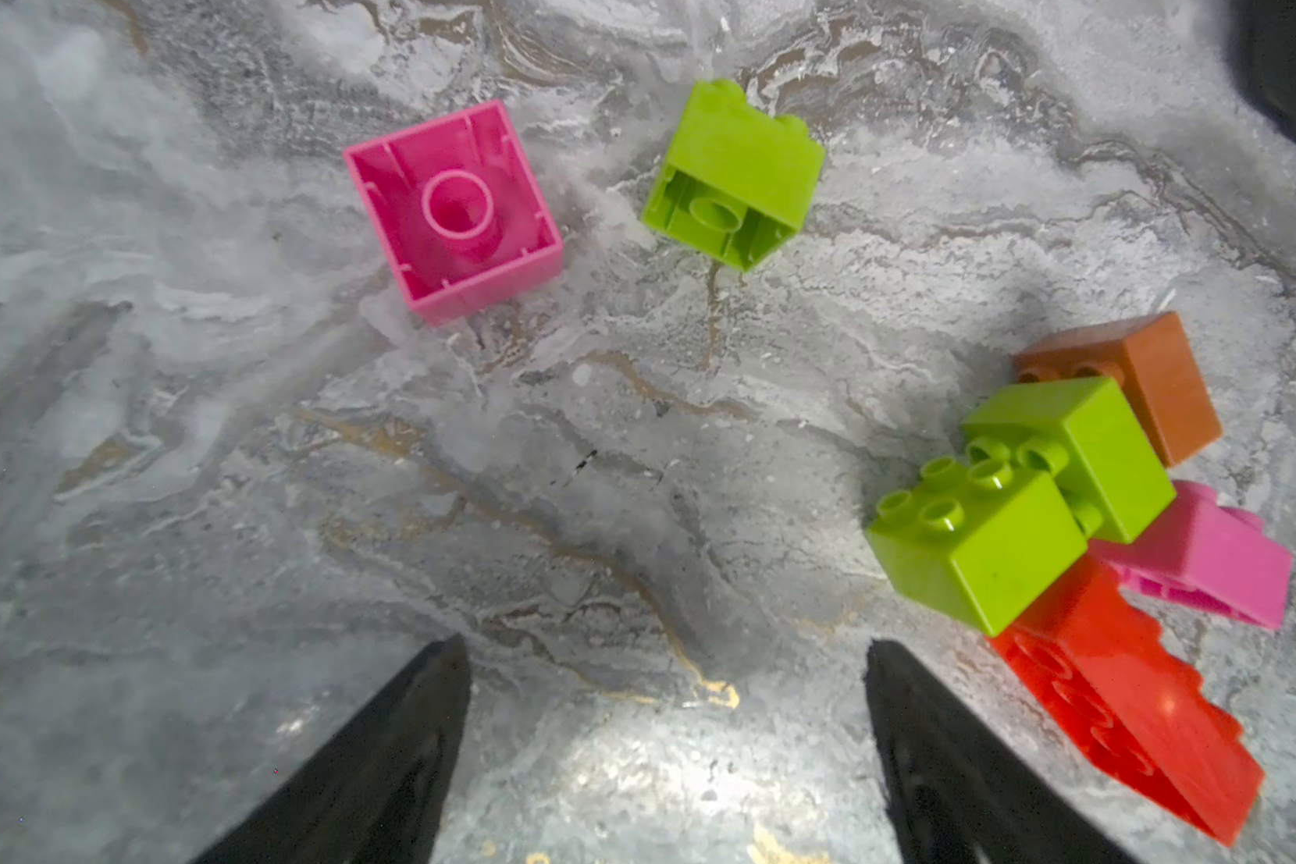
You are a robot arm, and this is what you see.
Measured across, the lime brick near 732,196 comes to 0.03m.
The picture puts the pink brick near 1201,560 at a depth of 0.12m.
